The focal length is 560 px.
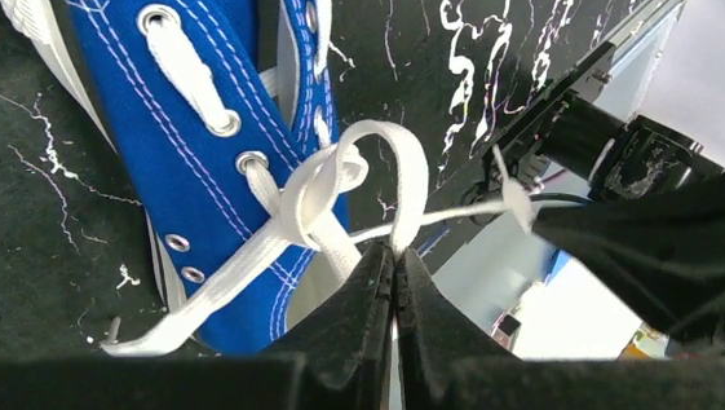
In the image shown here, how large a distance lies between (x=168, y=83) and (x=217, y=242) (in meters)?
0.062

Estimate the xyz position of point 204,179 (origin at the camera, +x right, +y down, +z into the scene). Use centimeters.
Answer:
(-4.6, -0.8, 16.9)

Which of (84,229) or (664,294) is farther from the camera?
(664,294)

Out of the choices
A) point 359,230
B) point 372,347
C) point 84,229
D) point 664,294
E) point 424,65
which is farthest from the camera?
point 359,230

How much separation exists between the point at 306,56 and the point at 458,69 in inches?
7.78

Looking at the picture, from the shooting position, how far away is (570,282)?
1.055 m

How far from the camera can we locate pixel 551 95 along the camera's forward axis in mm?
481

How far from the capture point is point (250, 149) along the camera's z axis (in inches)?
6.48

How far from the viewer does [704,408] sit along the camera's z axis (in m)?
0.030

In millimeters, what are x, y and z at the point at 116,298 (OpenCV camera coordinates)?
(-101, 38, 239)

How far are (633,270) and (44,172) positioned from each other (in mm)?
234

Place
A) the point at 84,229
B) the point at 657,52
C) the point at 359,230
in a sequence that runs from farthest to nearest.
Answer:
the point at 657,52
the point at 359,230
the point at 84,229

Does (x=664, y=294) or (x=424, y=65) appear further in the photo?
(x=424, y=65)

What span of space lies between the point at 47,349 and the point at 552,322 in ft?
3.314

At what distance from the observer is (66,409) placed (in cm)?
3.3

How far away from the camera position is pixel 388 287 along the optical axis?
4.24 inches

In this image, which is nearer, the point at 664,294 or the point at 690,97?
the point at 664,294

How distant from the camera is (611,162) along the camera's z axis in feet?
1.479

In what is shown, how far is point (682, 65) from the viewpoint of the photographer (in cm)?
68.1

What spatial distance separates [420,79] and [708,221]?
167 millimetres

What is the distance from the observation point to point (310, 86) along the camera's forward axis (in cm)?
16.7

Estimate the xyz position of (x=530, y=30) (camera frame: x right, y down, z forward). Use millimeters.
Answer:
(119, -123, 382)

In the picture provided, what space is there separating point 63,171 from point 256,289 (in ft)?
0.242
